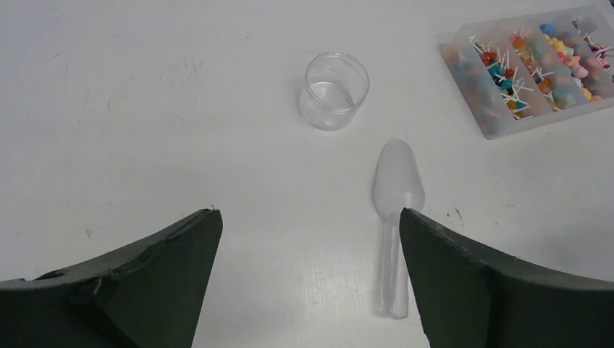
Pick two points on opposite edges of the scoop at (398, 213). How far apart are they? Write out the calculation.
Physical size ≈ 23.4 cm
Edges: (398, 140), (398, 318)
Size in pixels = 318 − 140 = 178 px
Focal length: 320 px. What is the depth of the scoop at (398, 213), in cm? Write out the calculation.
Distance = focal length × physical size ÷ size in pixels = 320 × 23.4 ÷ 178 = 42.1 cm
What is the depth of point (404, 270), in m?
0.388
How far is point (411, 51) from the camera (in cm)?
51.4
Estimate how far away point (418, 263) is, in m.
0.123
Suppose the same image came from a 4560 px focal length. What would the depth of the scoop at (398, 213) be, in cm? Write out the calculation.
Distance = focal length × physical size ÷ size in pixels = 4560 × 23.4 ÷ 178 = 599.5 cm
